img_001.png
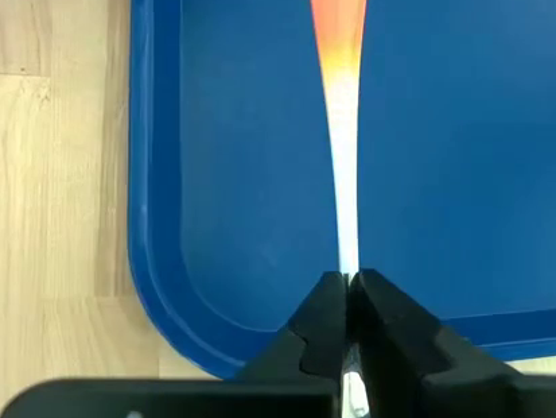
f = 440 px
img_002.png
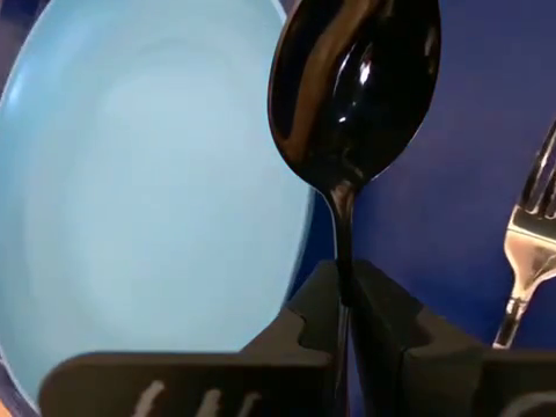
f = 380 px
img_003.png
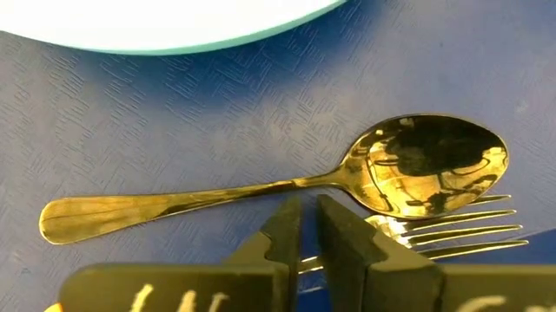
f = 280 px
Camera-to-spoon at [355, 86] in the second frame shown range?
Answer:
Looks like 3.7 inches.
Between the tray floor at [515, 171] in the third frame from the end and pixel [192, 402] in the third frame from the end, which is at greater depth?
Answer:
Probably the tray floor at [515, 171] in the third frame from the end.
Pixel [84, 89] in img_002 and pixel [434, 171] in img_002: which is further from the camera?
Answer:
Pixel [84, 89] in img_002.
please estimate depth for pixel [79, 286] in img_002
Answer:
Roughly 9.7 inches from the viewpoint.
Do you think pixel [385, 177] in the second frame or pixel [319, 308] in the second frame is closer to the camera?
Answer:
That would be pixel [319, 308] in the second frame.
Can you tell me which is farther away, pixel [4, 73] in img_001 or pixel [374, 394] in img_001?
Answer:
My answer is pixel [4, 73] in img_001.
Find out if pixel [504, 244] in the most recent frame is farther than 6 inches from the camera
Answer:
No.
